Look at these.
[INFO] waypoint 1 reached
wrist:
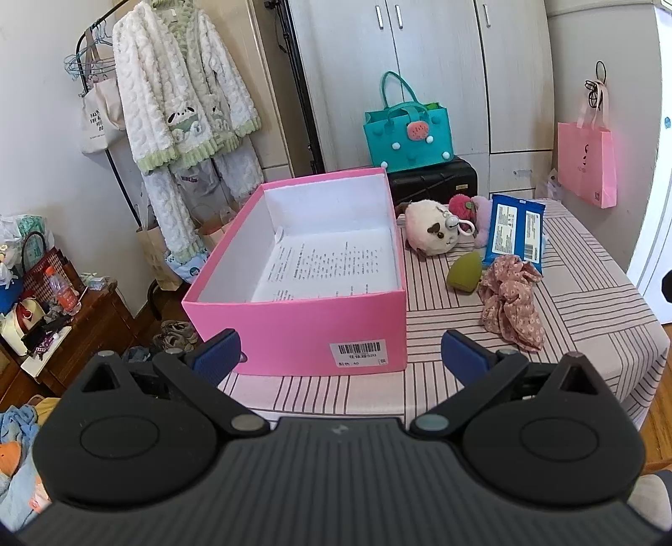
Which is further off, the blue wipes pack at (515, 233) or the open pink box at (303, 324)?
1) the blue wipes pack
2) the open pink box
1) the blue wipes pack
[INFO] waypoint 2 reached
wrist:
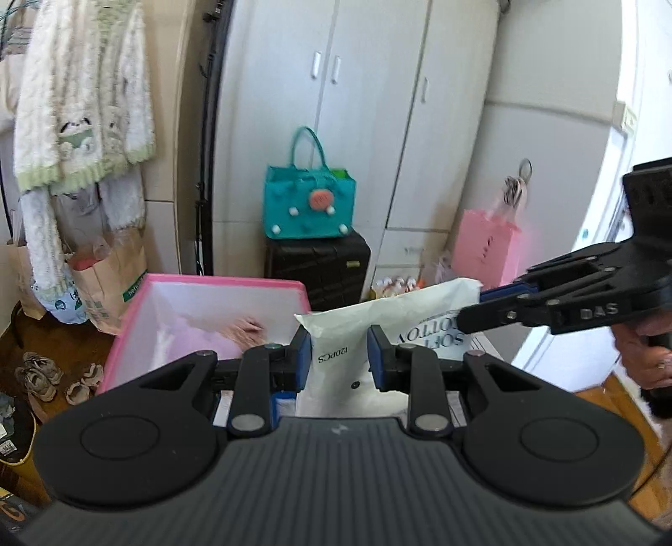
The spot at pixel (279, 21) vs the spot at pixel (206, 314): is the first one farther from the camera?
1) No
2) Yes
2) Yes
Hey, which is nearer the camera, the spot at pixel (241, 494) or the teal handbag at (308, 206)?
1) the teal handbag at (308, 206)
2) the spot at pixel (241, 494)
2) the spot at pixel (241, 494)
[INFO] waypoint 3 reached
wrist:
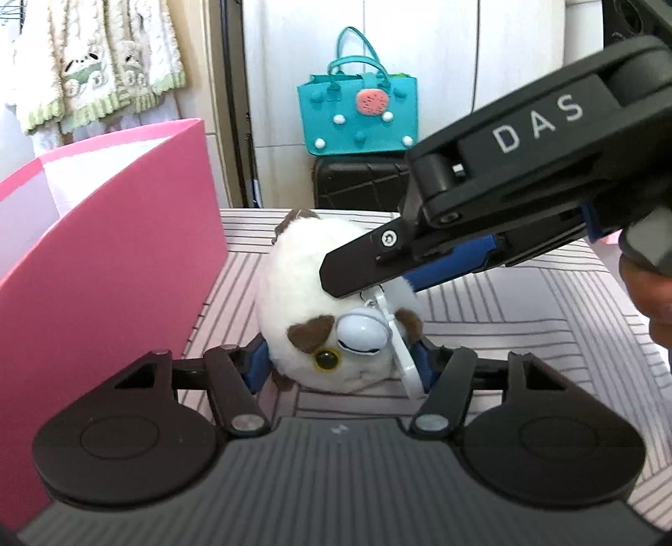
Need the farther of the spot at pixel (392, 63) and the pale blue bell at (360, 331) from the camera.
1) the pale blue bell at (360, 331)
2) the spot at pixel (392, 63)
2) the spot at pixel (392, 63)
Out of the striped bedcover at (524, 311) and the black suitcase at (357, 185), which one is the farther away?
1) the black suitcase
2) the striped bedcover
1) the black suitcase
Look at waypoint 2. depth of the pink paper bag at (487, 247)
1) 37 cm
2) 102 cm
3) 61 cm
2) 102 cm
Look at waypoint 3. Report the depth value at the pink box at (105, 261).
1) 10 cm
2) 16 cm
1) 10 cm
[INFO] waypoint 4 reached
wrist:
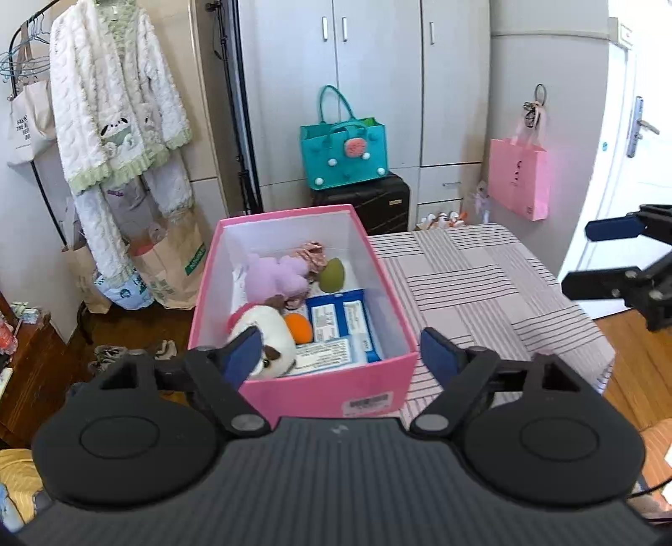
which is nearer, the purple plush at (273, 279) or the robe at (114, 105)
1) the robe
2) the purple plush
2) the purple plush
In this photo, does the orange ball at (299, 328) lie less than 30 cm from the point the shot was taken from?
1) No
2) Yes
1) No
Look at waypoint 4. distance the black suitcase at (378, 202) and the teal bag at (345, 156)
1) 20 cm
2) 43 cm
1) 20 cm
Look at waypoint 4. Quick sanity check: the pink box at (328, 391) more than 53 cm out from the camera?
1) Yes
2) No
2) No
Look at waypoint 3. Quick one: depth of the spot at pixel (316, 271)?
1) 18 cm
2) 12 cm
2) 12 cm
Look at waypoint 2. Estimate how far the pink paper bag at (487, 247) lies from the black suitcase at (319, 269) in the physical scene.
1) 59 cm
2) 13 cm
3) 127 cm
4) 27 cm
1) 59 cm
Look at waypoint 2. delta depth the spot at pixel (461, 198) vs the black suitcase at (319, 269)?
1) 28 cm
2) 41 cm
1) 28 cm
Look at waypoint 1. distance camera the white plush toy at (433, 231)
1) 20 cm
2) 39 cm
2) 39 cm
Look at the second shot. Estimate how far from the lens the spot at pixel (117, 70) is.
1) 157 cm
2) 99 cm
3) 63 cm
3) 63 cm
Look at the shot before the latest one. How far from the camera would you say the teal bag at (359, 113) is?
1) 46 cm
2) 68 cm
2) 68 cm
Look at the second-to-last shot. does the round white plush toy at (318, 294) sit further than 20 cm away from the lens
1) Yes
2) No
2) No
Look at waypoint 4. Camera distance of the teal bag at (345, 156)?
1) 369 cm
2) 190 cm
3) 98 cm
3) 98 cm
